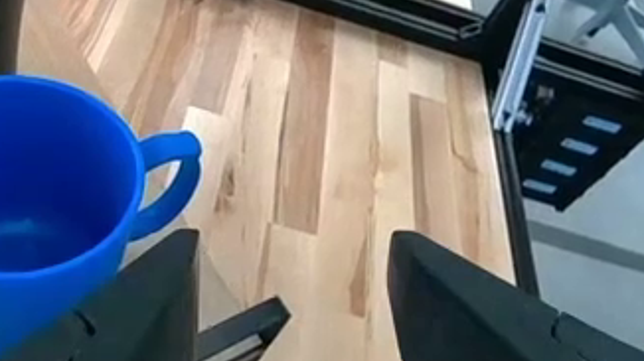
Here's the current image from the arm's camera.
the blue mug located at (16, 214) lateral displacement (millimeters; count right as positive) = -112
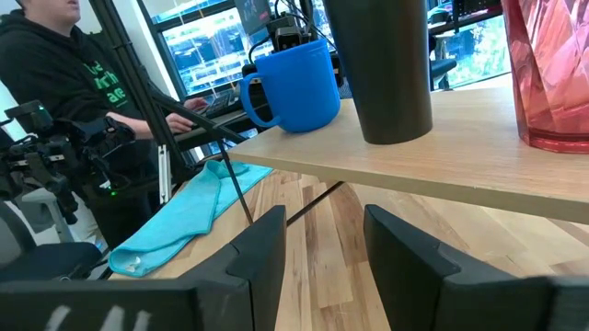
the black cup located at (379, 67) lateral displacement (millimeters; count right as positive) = +49
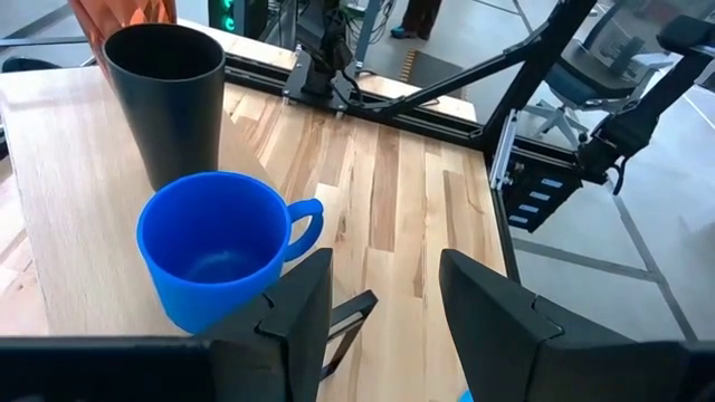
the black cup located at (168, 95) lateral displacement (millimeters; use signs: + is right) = -138
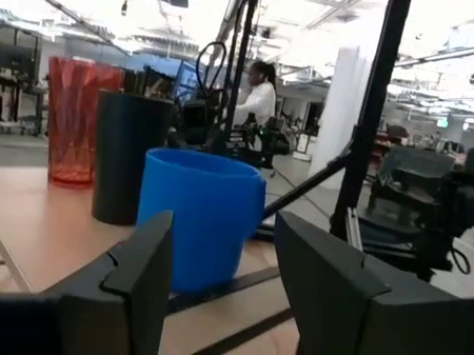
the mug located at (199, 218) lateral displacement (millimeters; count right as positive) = -10
